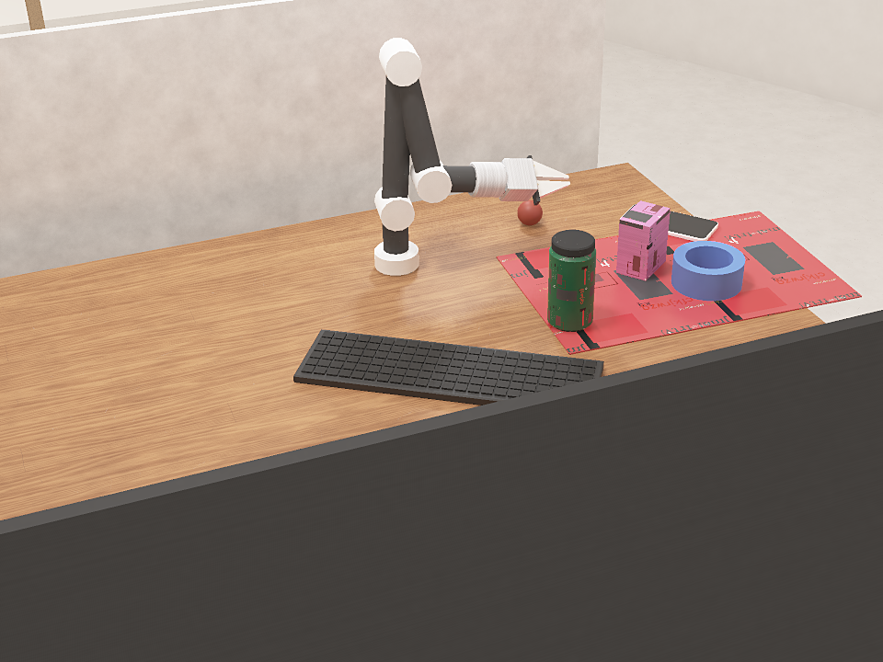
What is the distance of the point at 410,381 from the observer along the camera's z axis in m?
1.779

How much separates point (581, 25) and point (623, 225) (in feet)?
1.922

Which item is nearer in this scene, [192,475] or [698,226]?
[192,475]

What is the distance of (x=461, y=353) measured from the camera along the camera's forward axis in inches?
72.33

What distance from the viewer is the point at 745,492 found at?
4.875 ft

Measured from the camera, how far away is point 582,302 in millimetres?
1878

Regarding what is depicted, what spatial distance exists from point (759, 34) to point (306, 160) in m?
3.184

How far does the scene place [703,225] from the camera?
2179 mm

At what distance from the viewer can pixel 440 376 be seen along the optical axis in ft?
5.864

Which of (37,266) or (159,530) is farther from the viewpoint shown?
(37,266)

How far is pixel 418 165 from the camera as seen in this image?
6.458 ft

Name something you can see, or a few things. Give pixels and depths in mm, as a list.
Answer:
- jar (571, 280): 1854 mm
- keyboard (436, 369): 1803 mm

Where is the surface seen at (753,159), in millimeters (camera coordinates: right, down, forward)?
(1113, -611, 4443)

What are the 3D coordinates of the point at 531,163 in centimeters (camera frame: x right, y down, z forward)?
(14.7, -27.5, 204.1)

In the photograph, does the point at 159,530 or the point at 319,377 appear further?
the point at 319,377

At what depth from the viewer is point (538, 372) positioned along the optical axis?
1.791 m

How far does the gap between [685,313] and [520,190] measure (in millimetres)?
331

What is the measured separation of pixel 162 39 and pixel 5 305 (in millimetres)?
526
